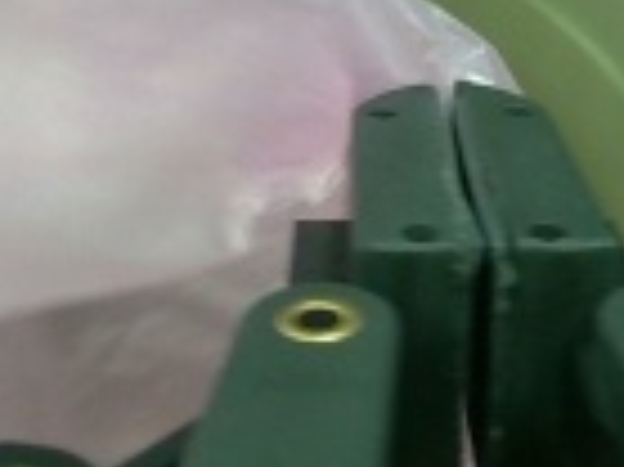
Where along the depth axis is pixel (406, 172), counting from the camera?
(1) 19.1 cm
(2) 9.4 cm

2

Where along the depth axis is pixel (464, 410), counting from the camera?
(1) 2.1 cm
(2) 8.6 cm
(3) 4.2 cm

2

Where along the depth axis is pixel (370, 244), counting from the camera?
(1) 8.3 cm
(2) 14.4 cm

1

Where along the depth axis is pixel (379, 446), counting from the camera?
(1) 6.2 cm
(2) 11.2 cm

1

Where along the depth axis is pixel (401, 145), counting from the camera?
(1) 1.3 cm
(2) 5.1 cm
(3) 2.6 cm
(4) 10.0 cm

4

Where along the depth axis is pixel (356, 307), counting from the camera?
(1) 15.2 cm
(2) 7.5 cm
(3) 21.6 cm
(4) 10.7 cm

2

